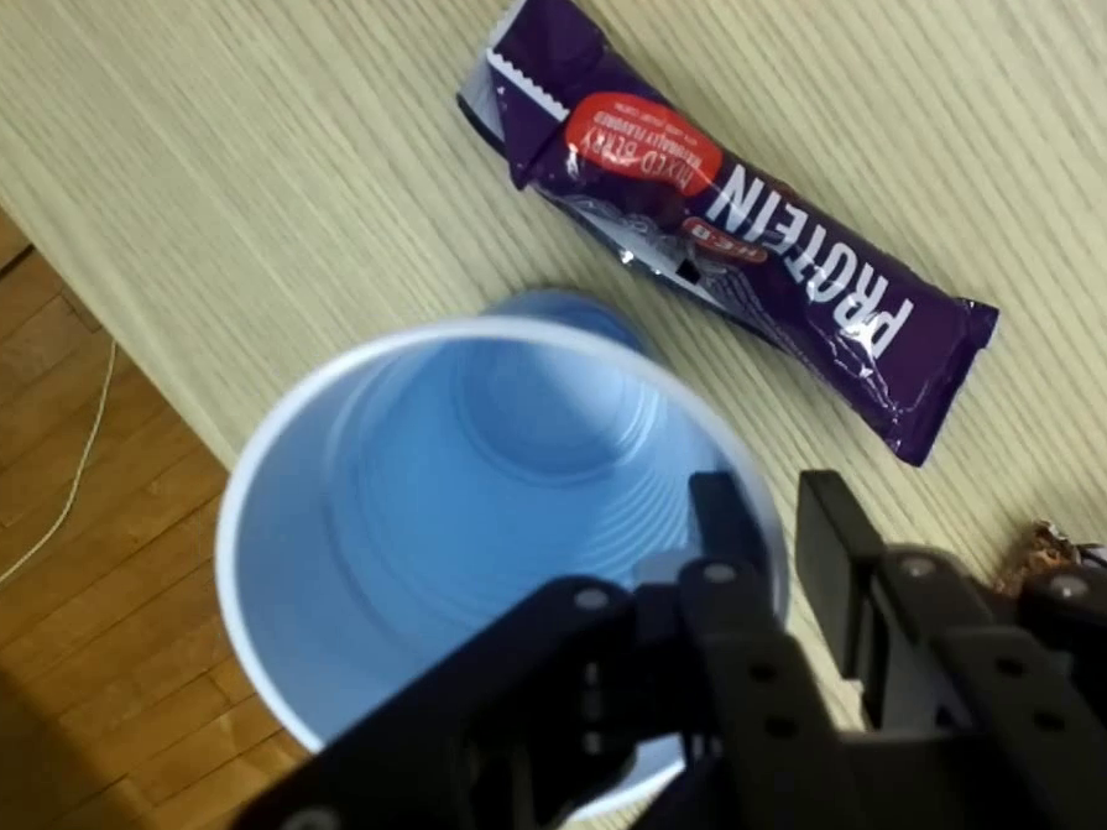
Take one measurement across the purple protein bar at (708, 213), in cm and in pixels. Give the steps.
True span ≈ 13.7 cm
Opposite edges: (485, 52), (955, 392)
Apparent span = sqrt((955 - 485)^2 + (392 - 52)^2) = 580 px
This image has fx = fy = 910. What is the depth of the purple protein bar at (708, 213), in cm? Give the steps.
Depth = focal length * true span / apparent span = 910 * 13.7 / 580 = 21.5 cm
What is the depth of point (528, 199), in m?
0.250
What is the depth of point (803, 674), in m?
0.098
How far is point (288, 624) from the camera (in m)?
0.174
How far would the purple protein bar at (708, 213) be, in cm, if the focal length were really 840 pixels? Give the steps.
Depth = focal length * true span / apparent span = 840 * 13.7 / 580 = 19.8 cm
